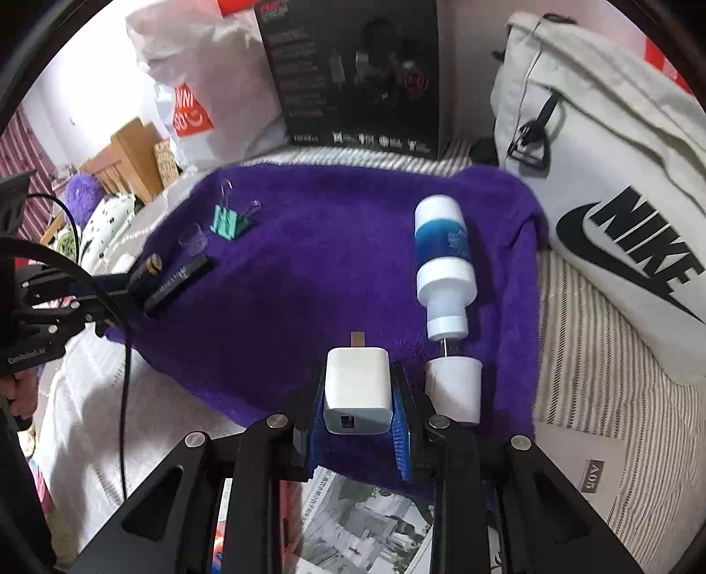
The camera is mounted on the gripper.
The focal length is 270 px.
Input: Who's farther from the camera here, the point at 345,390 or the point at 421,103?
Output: The point at 421,103.
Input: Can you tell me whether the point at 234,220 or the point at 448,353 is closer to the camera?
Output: The point at 448,353.
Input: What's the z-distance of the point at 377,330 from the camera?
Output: About 16.5 centimetres.
